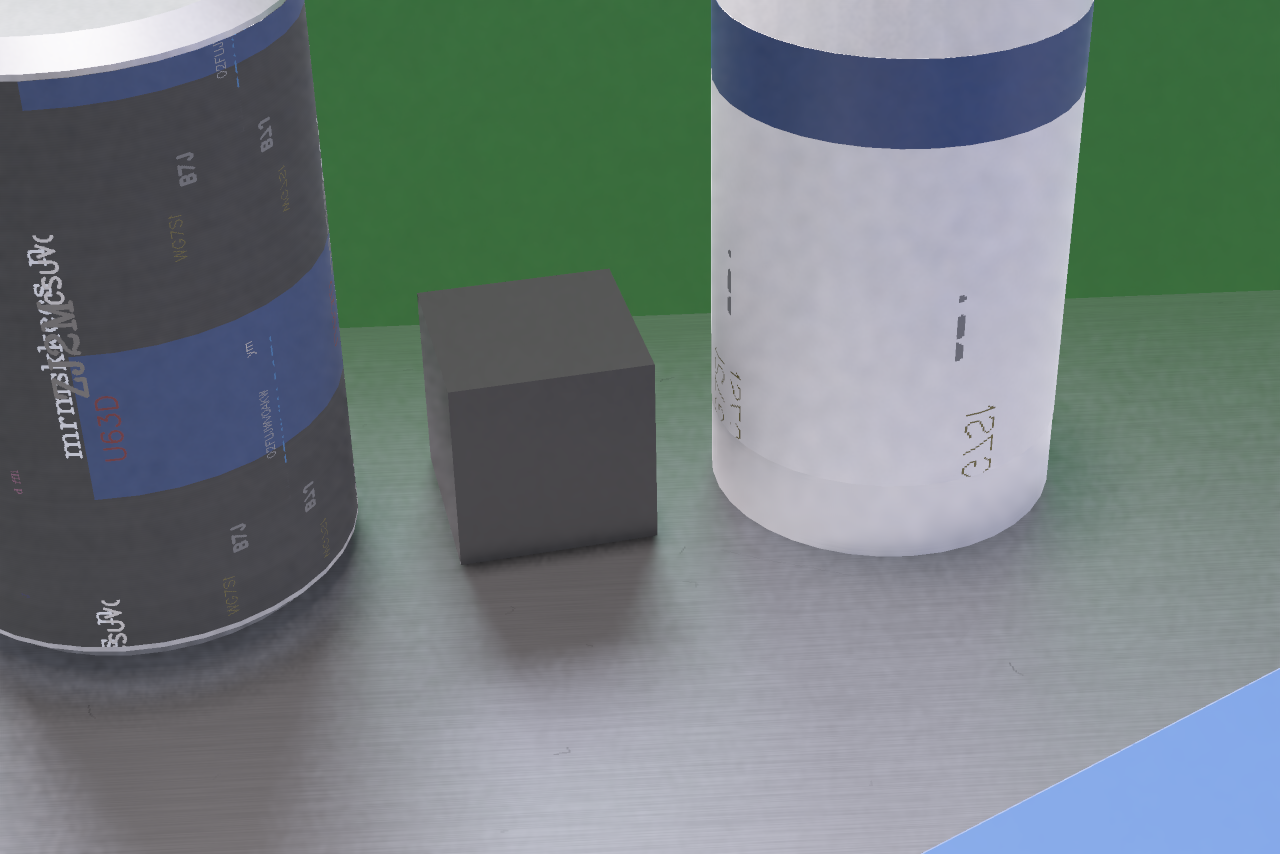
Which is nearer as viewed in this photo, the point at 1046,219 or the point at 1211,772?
the point at 1211,772

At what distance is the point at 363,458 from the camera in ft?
1.35

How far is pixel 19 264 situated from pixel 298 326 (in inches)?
1.88

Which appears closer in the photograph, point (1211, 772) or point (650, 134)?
point (1211, 772)

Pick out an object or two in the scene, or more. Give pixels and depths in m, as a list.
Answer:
- block (539,415): 0.370 m

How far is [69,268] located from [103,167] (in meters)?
0.02

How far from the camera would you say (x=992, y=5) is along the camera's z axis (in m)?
0.33

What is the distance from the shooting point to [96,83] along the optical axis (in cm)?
30.6

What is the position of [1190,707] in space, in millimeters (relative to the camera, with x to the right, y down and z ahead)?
(88, 45, 346)

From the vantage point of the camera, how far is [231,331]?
336 millimetres

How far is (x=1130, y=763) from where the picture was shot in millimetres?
280

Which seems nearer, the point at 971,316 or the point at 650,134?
the point at 971,316

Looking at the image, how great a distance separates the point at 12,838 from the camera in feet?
1.07

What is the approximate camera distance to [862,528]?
0.38 m

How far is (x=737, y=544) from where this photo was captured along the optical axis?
0.39 meters

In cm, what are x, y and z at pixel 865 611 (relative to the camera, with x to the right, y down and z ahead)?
(3.8, 3.1, 36.9)

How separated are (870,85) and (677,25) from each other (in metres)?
0.39

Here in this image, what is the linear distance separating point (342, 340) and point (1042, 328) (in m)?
0.15
